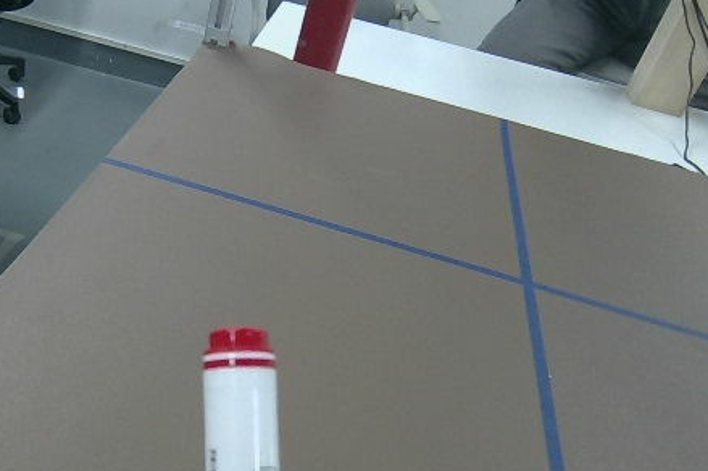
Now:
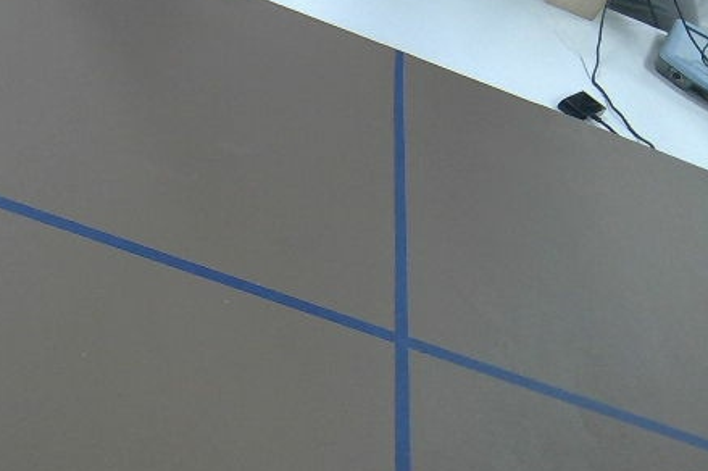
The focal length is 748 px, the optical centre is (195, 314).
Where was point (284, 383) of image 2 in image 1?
[438, 301]
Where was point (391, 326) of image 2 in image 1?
[518, 275]
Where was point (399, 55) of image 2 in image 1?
[503, 121]
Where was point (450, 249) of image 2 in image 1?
[561, 235]
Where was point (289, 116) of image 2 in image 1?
[421, 154]
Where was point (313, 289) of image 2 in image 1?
[453, 251]
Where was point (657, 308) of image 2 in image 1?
out of view
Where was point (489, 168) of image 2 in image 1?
[589, 189]
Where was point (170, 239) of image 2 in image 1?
[342, 218]
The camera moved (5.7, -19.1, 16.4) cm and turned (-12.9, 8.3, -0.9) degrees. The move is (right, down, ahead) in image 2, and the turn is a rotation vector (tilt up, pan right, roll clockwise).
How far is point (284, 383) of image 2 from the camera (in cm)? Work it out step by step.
In image 1: (438, 301)
Lens distortion: small
Without the rotation = (438, 301) rotated by (12.9, -8.3, 0.9) degrees = (329, 135)
Parallax in y = 135 - 383 = -248 px
Pixels from centre = 135 - 314 = -179 px
Depth = (focal length * move down - pixels from centre * move ahead) / parallax = (748 * (-19.1) - (-179) * 16.4) / (-248) = (-14286.8 - (-2935.6)) / (-248) = -11351.2 / (-248) = 45.8 cm
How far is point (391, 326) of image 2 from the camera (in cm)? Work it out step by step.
In image 1: (518, 275)
Lens distortion: small
Without the rotation = (518, 275) rotated by (12.9, -8.3, 0.9) degrees = (407, 112)
Parallax in y = 112 - 326 = -214 px
Pixels from centre = 112 - 314 = -202 px
Depth = (focal length * move down - pixels from centre * move ahead) / parallax = (748 * (-19.1) - (-202) * 16.4) / (-214) = (-14286.8 - (-3312.8)) / (-214) = -10974 / (-214) = 51.3 cm
